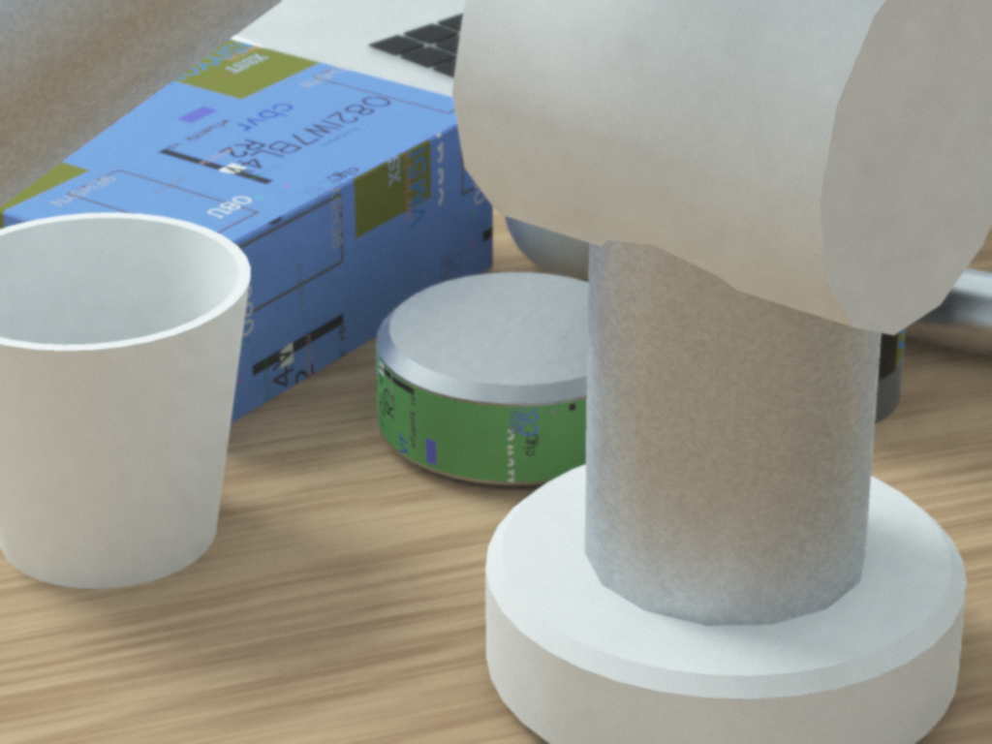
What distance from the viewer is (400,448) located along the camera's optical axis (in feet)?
2.710

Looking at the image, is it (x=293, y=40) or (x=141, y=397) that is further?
(x=293, y=40)

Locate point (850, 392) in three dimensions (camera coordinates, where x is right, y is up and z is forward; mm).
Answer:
(86, -5, 668)

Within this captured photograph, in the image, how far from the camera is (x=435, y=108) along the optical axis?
925mm

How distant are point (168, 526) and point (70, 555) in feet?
0.092

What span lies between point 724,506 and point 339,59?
0.474 m

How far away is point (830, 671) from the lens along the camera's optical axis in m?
0.669

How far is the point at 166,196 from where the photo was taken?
86.0 cm

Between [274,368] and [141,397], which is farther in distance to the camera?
[274,368]

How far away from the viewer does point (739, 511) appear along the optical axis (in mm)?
670

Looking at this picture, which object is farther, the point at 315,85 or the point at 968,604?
the point at 315,85

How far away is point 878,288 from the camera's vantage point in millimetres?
630

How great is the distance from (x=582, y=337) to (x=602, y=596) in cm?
14.6

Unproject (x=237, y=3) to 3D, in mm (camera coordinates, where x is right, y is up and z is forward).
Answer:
(-52, 74, 556)

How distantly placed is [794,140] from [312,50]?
53.6cm

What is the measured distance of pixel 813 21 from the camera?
599 mm

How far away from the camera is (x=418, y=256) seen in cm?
91.4
